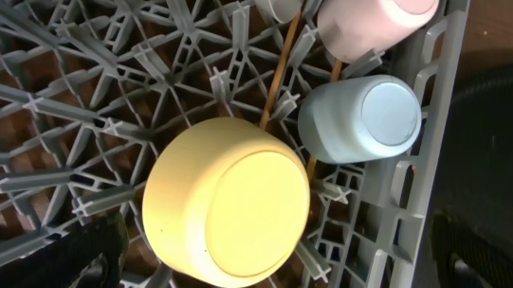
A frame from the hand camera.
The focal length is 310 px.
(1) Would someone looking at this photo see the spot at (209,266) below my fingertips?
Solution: Yes.
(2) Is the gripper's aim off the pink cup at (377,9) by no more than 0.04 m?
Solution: No
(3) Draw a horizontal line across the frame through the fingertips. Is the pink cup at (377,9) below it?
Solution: No.
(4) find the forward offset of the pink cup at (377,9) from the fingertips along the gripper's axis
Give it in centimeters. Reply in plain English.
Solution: Looking down the gripper's axis, the fingertips are behind the pink cup at (377,9) by 16.6 cm.
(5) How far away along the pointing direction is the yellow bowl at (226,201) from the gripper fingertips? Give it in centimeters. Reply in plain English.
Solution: The approach-axis offset between the TCP and the yellow bowl at (226,201) is 6.7 cm.
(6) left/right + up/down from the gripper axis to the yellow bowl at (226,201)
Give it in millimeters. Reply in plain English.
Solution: In the gripper's own frame, pointing the fingers straight at the yellow bowl at (226,201) calls for a shift of 31 mm left and 49 mm down.
